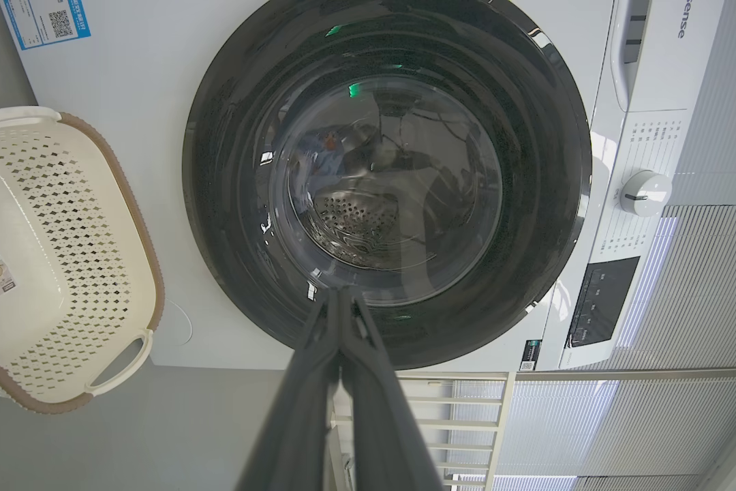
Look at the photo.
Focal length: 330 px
<question>To grasp the white knob @ <645, 196>, what opening width is needed, in mm? Tell me briefly.</question>
<answer>Probably around 52 mm.</answer>
<question>Estimate the true distance between the washing machine @ <375, 145> and the white knob @ <645, 196>. I need it in mm. Tell me briefly.</question>
<answer>Roughly 315 mm.</answer>
<question>How far does the camera sit from the white knob @ <645, 196>, in mm? Tell me briefly.</question>
<answer>Close to 363 mm.</answer>
